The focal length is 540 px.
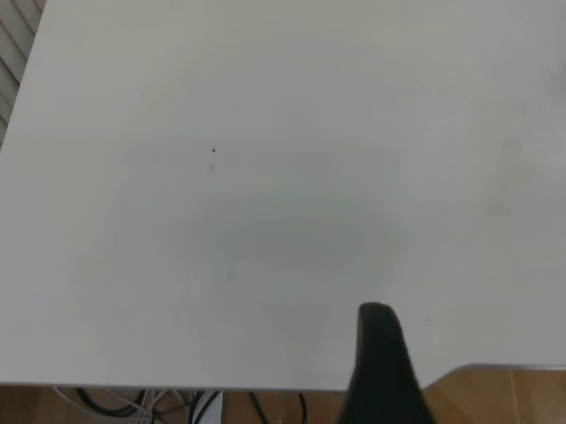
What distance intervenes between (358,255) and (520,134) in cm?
21.5

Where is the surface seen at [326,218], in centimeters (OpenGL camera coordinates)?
(3.6, 0.0, -51.9)

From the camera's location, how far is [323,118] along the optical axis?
1.870 feet

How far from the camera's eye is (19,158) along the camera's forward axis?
558 mm

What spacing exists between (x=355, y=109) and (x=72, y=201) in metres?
0.301

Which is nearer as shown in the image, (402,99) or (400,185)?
(400,185)

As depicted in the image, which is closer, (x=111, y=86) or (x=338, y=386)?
(x=338, y=386)

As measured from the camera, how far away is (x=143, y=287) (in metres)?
0.494

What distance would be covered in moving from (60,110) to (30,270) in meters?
0.181

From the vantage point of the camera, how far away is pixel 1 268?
506mm

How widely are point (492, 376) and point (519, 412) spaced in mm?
95

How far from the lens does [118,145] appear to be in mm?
562

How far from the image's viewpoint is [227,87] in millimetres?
591

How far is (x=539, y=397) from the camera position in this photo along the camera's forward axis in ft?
4.239

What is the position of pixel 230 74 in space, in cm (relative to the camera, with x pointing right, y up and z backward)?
(-6.5, 15.9, -59.9)

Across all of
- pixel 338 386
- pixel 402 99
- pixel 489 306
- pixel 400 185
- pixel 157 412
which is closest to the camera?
pixel 338 386

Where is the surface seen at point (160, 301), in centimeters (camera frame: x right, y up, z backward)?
(-11.5, -7.5, -48.8)

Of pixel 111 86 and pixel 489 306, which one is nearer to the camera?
pixel 489 306

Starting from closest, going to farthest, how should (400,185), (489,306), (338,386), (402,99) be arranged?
(338,386) < (489,306) < (400,185) < (402,99)

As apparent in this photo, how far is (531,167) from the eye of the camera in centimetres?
53.7

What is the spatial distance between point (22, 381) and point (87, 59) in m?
0.350

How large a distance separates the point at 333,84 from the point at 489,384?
1.003 meters

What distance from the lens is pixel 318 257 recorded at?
19.75 inches
